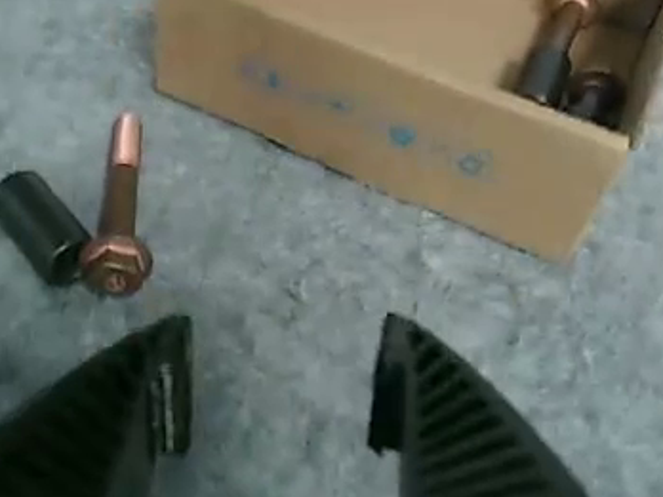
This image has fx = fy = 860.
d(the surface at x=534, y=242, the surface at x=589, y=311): 2.6 centimeters.
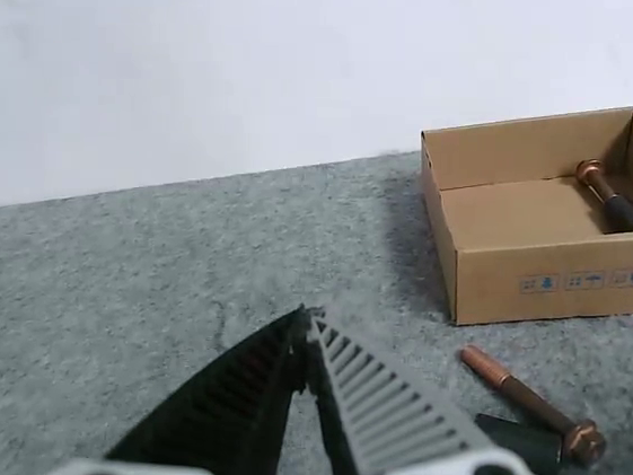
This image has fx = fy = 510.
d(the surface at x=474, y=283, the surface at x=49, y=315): 28.0 centimeters.
